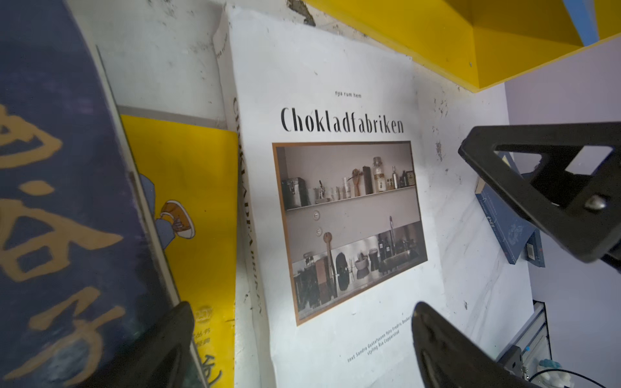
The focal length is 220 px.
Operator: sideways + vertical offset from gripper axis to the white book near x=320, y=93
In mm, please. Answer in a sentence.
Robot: The sideways and vertical offset from the gripper's axis to the white book near x=320, y=93 is 11 millimetres right and 76 millimetres up.
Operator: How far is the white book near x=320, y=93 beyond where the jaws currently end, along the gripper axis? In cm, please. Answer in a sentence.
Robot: The gripper's remaining advance to be level with the white book near x=320, y=93 is 11.0 centimetres.
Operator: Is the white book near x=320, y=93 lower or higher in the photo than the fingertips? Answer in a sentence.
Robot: The white book near x=320, y=93 is higher in the photo.
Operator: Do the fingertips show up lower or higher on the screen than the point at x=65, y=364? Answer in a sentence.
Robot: In the image, the fingertips appear higher than the point at x=65, y=364.
